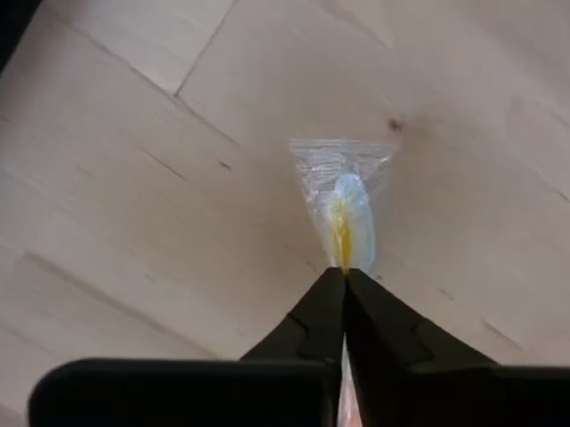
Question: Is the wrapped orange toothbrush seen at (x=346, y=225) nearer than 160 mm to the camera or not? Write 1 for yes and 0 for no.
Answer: 1

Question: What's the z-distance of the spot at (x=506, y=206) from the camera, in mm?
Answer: 116 mm

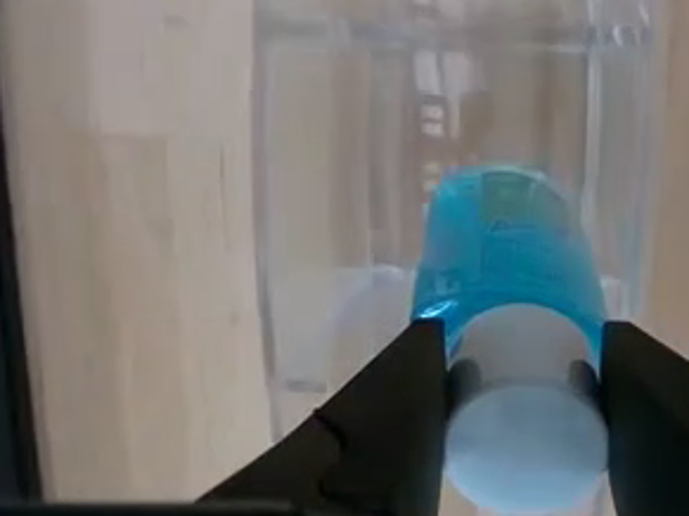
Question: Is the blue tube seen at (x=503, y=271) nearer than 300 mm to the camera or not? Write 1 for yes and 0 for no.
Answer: 1

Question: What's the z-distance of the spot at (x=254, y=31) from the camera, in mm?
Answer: 214 mm

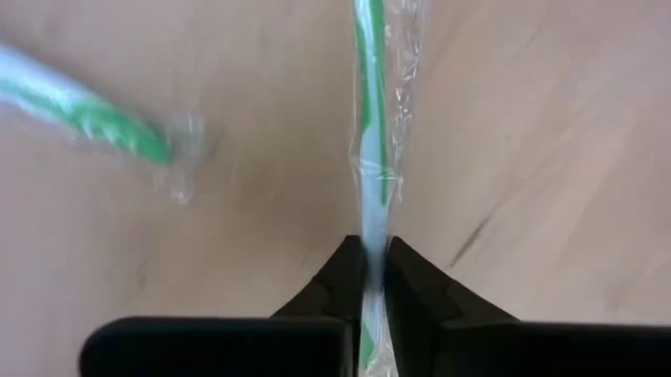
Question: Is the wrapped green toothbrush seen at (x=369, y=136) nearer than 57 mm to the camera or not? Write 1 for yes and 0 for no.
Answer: 0

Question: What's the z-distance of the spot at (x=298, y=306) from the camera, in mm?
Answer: 62 mm

